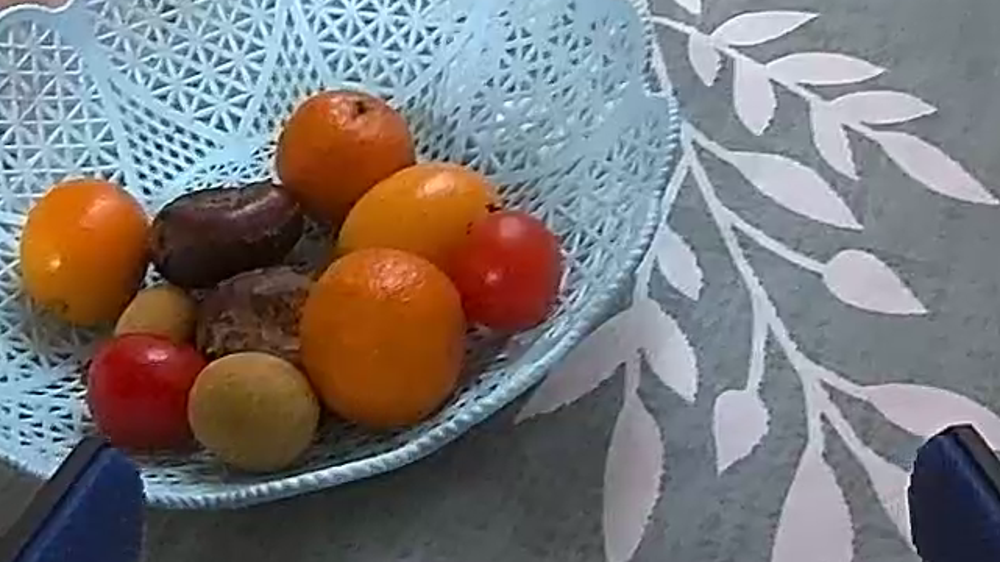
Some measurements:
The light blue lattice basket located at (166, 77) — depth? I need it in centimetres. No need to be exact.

It's roughly 31 cm from the lens.

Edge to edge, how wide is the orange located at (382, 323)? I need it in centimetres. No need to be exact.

4 cm, roughly.

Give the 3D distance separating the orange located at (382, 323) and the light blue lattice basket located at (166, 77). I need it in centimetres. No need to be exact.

Straight line: 15 cm.

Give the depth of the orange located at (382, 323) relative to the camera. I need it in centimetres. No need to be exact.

About 20 cm from the camera.

